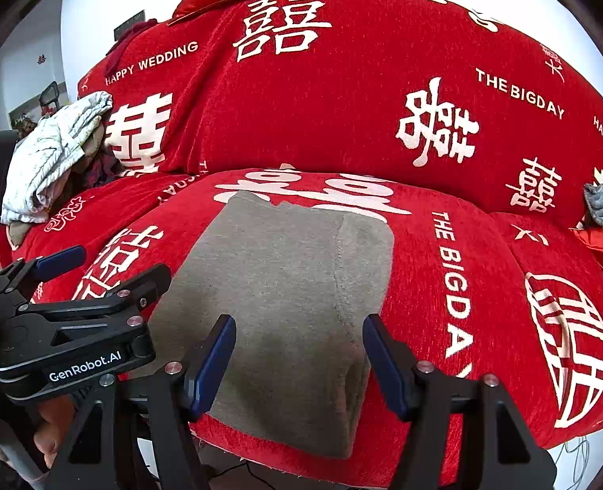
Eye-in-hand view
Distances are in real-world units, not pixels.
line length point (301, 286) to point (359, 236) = 0.091 m
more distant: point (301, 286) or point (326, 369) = Point (301, 286)
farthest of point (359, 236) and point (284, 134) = Point (284, 134)
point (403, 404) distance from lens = 0.063 m
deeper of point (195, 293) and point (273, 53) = Point (273, 53)
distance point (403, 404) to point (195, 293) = 0.181 m
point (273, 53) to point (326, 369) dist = 0.609 m
